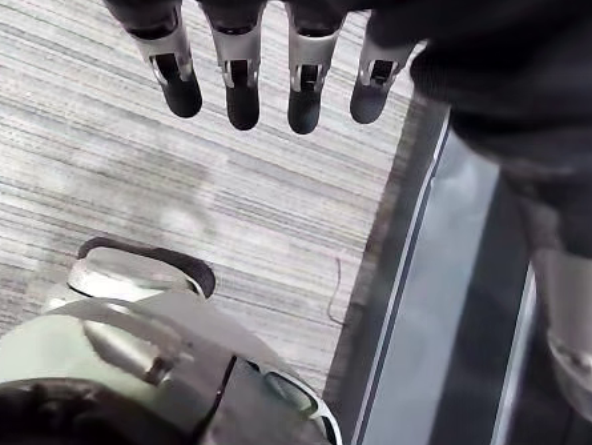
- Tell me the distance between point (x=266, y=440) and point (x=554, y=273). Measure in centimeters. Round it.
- 11 centimeters
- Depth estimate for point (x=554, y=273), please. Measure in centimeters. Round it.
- 9 centimeters
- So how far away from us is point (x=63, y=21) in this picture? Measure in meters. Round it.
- 0.53 meters
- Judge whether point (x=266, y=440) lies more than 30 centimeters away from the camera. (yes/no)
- no
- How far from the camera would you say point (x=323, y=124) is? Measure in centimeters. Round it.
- 63 centimeters
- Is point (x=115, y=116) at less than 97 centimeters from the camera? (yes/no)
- yes
